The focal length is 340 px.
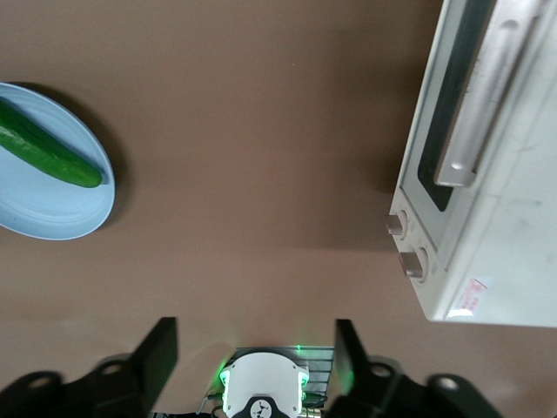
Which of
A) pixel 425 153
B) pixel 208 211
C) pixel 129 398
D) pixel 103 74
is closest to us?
pixel 129 398

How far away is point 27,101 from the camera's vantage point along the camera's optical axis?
40.5cm

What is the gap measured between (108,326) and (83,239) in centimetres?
21.0

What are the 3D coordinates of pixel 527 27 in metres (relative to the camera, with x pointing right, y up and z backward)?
(0.150, 0.111, -0.203)

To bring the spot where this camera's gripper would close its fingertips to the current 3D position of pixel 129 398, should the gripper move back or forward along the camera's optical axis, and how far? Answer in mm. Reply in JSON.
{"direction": "back", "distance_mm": 75}

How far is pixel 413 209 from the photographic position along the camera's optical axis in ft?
1.266

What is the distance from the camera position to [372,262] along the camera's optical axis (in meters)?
0.557

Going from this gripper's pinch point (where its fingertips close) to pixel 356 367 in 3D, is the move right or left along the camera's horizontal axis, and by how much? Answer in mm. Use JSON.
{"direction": "right", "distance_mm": 33}

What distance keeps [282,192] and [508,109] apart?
1.003ft

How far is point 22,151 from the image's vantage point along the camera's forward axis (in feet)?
1.322

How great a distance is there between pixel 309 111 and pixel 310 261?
0.249 meters

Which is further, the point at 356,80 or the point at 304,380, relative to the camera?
the point at 304,380

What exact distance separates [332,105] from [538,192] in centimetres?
24.5

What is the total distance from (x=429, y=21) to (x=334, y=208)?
26.1 cm

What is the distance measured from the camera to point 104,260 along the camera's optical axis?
1.812 ft

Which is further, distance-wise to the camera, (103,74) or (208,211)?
(208,211)

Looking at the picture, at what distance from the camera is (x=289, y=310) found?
618 millimetres

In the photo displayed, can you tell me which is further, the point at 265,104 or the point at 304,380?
the point at 304,380

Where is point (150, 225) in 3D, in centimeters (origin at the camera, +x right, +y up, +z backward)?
(-20.2, -2.4, -51.5)

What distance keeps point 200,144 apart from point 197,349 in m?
0.442

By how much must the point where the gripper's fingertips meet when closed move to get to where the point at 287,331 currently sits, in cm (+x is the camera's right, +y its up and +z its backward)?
(2.0, -18.3, -49.5)

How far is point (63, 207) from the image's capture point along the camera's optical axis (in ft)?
1.604

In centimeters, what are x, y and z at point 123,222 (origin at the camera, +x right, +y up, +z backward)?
(-24.4, -2.0, -51.2)

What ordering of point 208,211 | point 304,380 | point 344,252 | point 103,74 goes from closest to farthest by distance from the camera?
point 103,74 → point 208,211 → point 344,252 → point 304,380

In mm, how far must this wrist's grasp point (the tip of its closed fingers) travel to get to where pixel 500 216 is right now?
212

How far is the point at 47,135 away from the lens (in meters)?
0.421

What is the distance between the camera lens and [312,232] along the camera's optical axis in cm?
52.5
